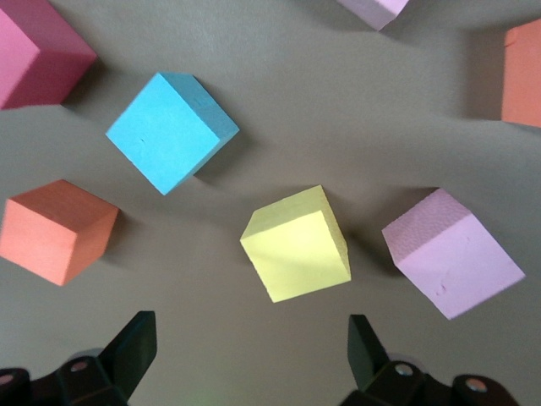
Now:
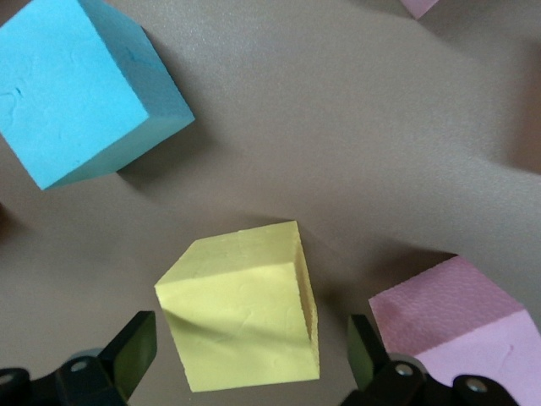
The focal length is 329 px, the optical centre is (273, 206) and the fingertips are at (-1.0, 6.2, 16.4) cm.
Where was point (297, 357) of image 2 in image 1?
[334, 269]
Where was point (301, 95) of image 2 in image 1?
[307, 99]
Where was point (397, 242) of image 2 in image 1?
[394, 186]
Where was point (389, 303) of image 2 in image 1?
[394, 229]
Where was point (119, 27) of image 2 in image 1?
[186, 85]
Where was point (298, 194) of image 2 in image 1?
[319, 166]
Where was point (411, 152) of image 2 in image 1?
[392, 122]
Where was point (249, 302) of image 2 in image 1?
[299, 240]
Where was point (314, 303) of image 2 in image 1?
[343, 239]
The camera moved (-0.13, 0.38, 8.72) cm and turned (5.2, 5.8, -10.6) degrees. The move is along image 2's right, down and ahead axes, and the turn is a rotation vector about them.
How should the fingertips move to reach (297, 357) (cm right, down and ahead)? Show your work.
In image 1: (334, 269)
Lens distortion: small
Without the rotation = (334, 269) rotated by (-5.2, -5.8, 10.6) degrees = (286, 307)
Parallax in y = 307 − 357 = -50 px
Pixels from centre = 307 − 206 = 101 px
Depth = (focal length × move down − pixels from centre × move ahead) / parallax = (329 × 0.38 − 101 × 8.72) / (-50) = (125.02 − 880.72) / (-50) = -755.7 / (-50) = 15.1 cm
Right of the camera = (x − centre x) × depth / focal length = (297 − 273) × 15.1 / 329 = 1.1 cm
Down from the camera = (y − centre y) × depth / focal length = (357 − 206) × 15.1 / 329 = 6.9 cm
From the fingertips = (right, down, depth) − fingertips = (1.1, 6.9, 15.1) − (-1.0, 6.2, 16.4) = (2.1, 0.7, -1.3) cm
Is that point where the fingertips would close? maybe
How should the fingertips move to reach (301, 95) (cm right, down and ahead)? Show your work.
In image 1: (307, 99)
Lens distortion: small
Without the rotation = (307, 99) rotated by (-5.2, -5.8, 10.6) degrees = (289, 136)
Parallax in y = 136 − 95 = 41 px
Pixels from centre = 136 − 206 = -70 px
Depth = (focal length × move down − pixels from centre × move ahead) / parallax = (329 × 0.38 − (-70) × 8.72) / 41 = (125.02 − (-610.4)) / 41 = 735.42 / 41 = 17.9 cm
Right of the camera = (x − centre x) × depth / focal length = (301 − 273) × 17.9 / 329 = 1.5 cm
Down from the camera = (y − centre y) × depth / focal length = (95 − 206) × 17.9 / 329 = -6.0 cm
From the fingertips = (right, down, depth) − fingertips = (1.5, -6.0, 17.9) − (-1.0, 6.2, 16.4) = (2.5, -12.2, 1.5) cm
Is that point where the fingertips would close? no
